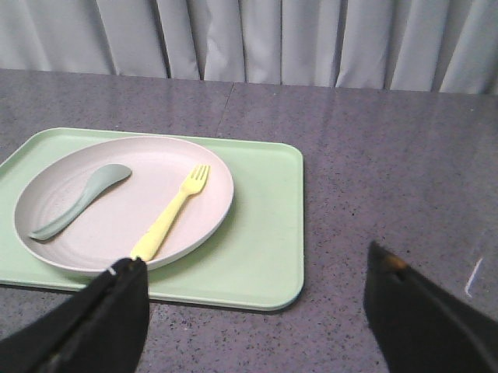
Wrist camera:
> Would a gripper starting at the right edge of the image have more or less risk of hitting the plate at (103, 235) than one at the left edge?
less
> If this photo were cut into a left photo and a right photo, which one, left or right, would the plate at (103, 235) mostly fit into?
left
